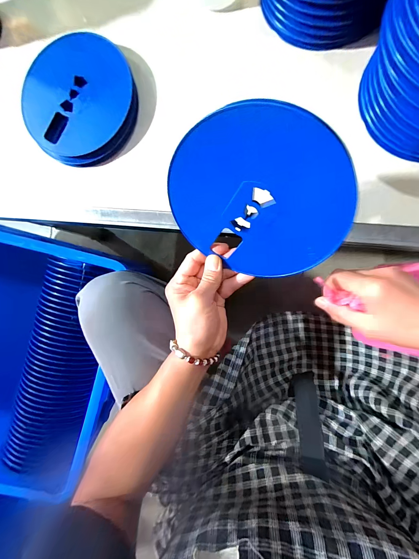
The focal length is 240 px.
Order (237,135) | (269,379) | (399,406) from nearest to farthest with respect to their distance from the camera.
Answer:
(237,135)
(399,406)
(269,379)

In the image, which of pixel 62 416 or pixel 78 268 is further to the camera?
pixel 62 416

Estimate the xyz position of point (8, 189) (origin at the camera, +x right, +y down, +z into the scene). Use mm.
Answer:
(-482, -217, 579)

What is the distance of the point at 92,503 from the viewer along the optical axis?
28.5 centimetres

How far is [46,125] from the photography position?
349mm

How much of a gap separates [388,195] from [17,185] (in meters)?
0.769

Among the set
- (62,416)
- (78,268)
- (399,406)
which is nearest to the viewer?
(399,406)

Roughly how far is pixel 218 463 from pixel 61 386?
1.398ft

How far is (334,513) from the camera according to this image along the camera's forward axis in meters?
0.237

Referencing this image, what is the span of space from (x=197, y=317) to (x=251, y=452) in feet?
0.801

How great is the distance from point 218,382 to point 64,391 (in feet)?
1.452

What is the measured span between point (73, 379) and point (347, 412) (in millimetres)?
599

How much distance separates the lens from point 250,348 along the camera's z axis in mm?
433

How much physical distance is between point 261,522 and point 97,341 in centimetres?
26.0

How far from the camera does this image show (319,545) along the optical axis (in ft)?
0.680

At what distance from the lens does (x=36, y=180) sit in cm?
63.6

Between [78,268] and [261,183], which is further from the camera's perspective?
[78,268]

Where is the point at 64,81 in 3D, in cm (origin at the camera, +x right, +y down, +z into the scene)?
(-20.7, -28.4, 34.5)

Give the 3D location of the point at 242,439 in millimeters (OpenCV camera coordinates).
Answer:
(49, 238, 359)

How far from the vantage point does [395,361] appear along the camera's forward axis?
37.5 centimetres

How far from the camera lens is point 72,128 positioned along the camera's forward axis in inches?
13.69

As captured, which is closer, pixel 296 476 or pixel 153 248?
pixel 296 476

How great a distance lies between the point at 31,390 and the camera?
1.642 ft
